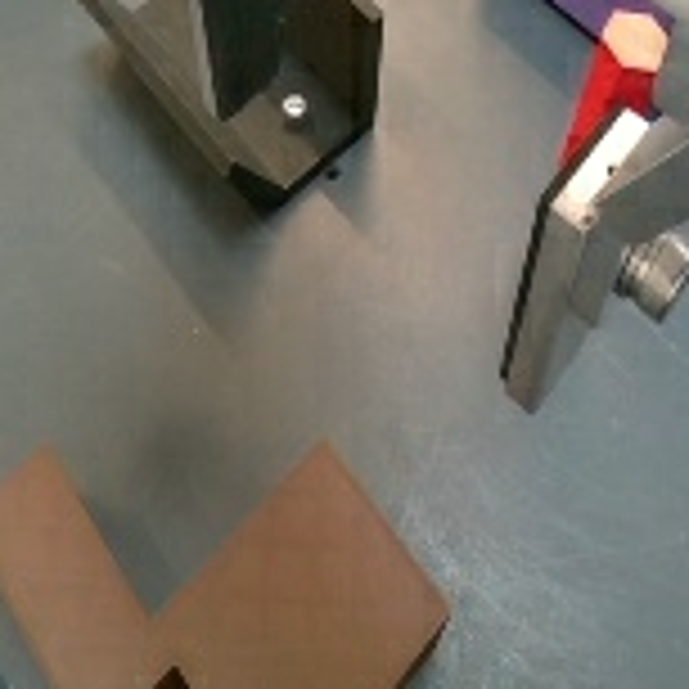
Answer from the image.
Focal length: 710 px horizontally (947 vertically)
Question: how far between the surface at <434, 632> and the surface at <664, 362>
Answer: approx. 144 mm

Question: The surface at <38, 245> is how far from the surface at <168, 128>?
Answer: approx. 73 mm

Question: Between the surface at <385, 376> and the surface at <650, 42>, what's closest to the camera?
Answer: the surface at <650, 42>

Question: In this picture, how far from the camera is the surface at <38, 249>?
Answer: approx. 301 mm

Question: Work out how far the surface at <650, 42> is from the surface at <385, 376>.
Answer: approx. 129 mm

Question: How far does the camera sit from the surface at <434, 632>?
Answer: approx. 212 mm

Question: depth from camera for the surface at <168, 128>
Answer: approx. 333 mm

